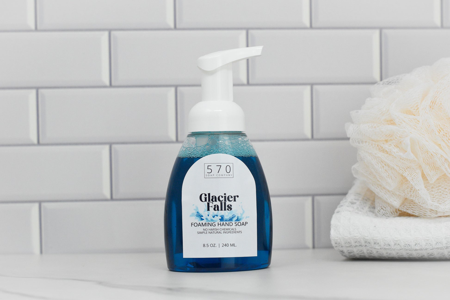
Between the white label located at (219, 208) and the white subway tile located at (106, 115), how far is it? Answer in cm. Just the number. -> 18.1
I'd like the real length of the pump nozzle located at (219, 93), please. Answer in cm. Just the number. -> 6.3
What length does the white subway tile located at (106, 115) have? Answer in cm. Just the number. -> 12.5
